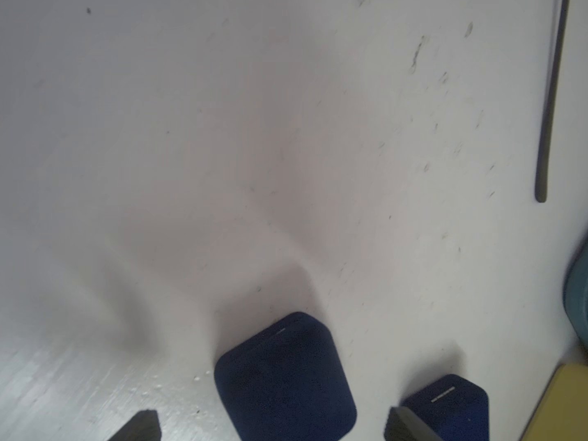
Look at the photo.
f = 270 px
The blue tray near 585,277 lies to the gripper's right.
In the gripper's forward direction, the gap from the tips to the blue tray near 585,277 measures 5.1 inches.
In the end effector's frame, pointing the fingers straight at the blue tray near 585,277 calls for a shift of 10.3 inches right and 0.9 inches down.
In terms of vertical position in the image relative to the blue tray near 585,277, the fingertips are further down.
